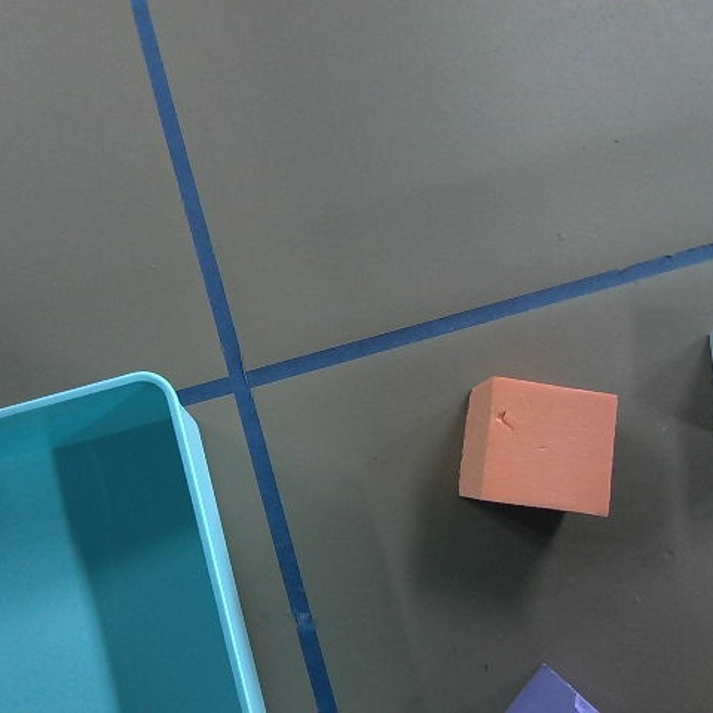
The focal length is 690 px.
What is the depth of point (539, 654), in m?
0.380
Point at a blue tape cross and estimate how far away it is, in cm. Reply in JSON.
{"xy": [274, 508], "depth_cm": 38.5}
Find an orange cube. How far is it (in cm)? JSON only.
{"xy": [538, 438], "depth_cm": 33.9}
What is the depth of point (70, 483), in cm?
38.0
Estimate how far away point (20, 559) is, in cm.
37.3
